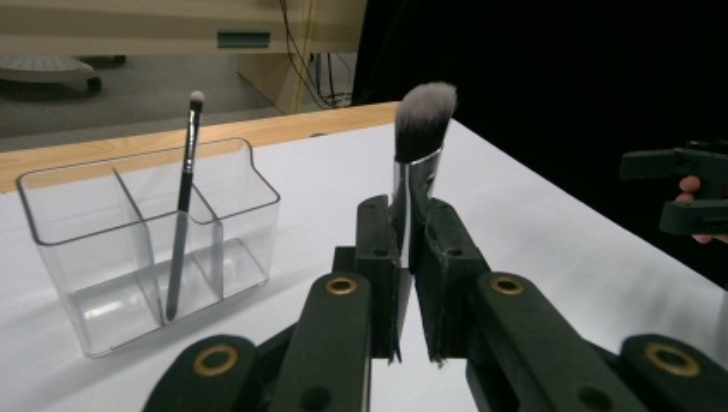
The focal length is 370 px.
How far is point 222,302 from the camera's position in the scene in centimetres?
27.9

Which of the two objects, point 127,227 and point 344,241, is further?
point 344,241

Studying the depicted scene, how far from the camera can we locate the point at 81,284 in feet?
0.622

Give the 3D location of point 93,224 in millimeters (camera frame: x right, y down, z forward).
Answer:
(-164, 11, 224)

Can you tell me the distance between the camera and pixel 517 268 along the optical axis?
38.7cm

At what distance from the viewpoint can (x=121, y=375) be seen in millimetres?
224

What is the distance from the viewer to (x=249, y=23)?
55.16 inches

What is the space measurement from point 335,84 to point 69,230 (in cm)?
188.5

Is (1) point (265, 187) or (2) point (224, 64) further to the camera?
(2) point (224, 64)

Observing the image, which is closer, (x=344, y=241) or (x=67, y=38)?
(x=344, y=241)

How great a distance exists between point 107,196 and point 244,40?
4.581ft

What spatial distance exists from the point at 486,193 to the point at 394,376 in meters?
0.300

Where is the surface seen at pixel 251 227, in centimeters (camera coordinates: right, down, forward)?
(-7.5, 1.4, 24.7)

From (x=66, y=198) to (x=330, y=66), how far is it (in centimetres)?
178.4

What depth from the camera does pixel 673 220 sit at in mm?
256

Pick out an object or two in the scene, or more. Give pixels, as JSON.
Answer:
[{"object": "clear divided organizer", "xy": [249, 224]}, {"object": "thin brush", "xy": [184, 206]}]

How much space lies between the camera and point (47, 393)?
0.684 feet

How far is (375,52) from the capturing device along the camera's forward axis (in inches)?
58.19
